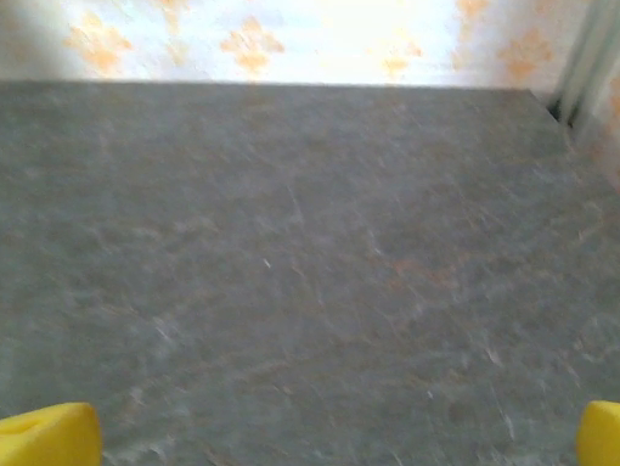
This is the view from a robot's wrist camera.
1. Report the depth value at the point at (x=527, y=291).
30.1 cm from the camera.
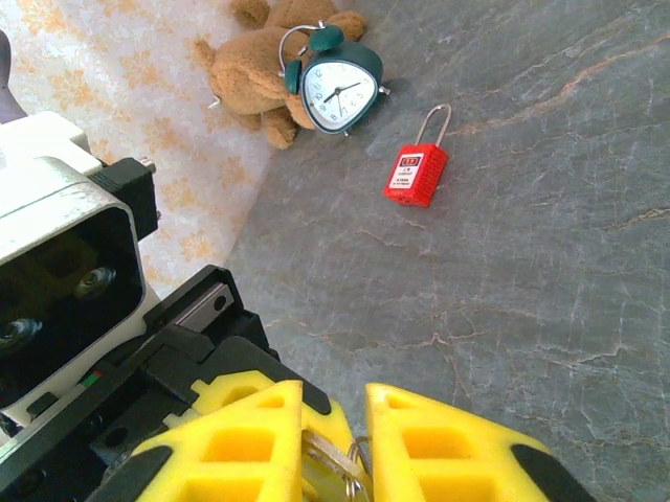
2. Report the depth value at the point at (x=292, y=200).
52.9 cm from the camera.
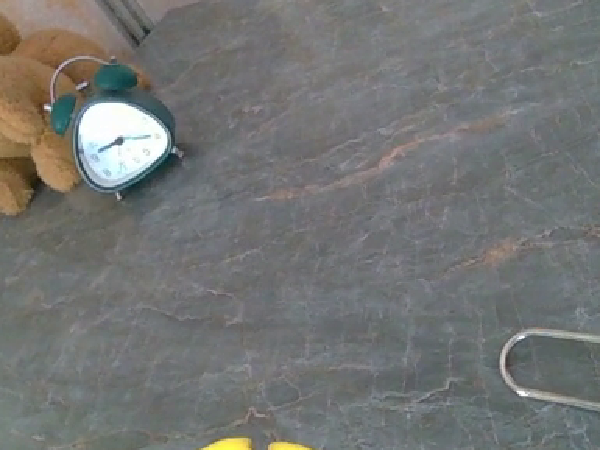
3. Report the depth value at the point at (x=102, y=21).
81.4 cm from the camera.
